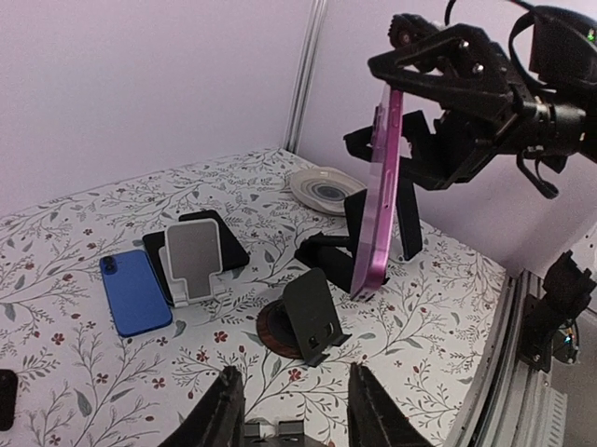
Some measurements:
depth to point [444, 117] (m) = 0.226
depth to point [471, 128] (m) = 0.184
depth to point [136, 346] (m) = 0.305
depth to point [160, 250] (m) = 0.420
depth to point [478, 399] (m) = 0.315
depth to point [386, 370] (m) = 0.345
